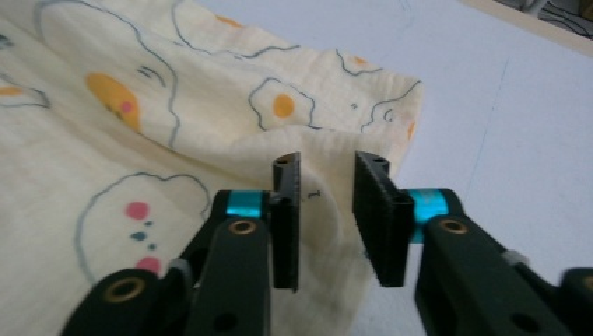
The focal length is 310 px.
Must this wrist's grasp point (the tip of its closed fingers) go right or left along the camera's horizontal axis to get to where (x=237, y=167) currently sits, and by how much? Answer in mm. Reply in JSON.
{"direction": "left", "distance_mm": 30}

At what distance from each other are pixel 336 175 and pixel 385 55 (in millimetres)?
114

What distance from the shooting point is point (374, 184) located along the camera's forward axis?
8.7cm

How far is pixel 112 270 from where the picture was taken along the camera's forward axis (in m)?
0.090

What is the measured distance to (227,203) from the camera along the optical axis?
0.078m

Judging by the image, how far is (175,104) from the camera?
136mm

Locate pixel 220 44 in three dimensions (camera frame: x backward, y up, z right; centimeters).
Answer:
(-17.5, 7.1, -4.4)

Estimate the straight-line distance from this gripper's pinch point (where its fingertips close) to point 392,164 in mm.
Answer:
47

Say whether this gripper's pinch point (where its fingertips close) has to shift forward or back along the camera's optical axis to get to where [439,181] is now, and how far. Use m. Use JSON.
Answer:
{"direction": "forward", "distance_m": 0.036}

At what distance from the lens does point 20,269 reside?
0.106m

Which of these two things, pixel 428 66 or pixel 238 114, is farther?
pixel 428 66

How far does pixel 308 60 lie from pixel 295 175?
4.36 inches

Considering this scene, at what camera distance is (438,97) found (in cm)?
18.0

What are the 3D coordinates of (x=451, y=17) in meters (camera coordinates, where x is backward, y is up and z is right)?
(-0.229, 0.114, 0.118)

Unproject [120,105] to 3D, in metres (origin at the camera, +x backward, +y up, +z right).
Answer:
(-0.129, 0.026, -0.075)

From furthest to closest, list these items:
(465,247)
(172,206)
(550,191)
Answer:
1. (550,191)
2. (172,206)
3. (465,247)

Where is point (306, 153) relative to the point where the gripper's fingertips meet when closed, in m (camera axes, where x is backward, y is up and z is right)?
(-0.008, 0.012, -0.005)

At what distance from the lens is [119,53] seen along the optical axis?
14.3 centimetres

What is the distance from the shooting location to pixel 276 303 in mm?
97

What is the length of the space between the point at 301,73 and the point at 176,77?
0.066 m

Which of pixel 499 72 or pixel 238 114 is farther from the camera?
pixel 499 72

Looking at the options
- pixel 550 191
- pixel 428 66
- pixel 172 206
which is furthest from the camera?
pixel 428 66

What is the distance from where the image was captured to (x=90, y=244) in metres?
0.093

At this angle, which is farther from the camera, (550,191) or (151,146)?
(550,191)

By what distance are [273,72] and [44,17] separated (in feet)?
0.375

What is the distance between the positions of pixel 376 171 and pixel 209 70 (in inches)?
3.70

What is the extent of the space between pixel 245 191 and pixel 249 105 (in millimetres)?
62
